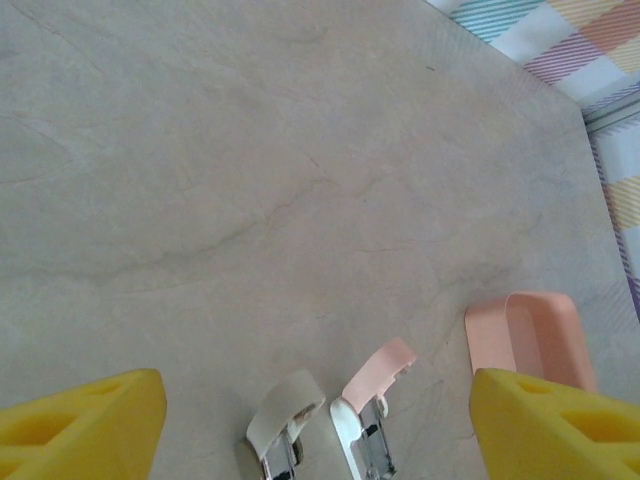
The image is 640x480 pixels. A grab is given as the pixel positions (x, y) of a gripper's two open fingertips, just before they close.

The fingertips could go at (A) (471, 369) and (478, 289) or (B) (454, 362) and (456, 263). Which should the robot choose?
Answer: A

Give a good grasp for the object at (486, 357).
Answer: [[473, 282], [481, 381]]

